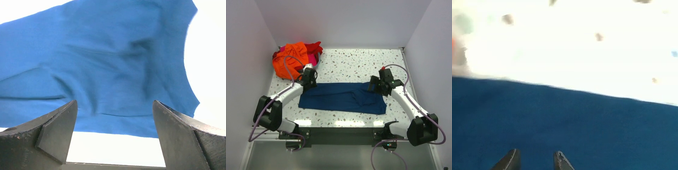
gripper lateral delta to the navy cloth seen at <606, 132> (metres; count right as positive):
0.060
the navy cloth seen at <606, 132> forward separation from the jaw tips along the gripper's pointing direction (metres):
0.050
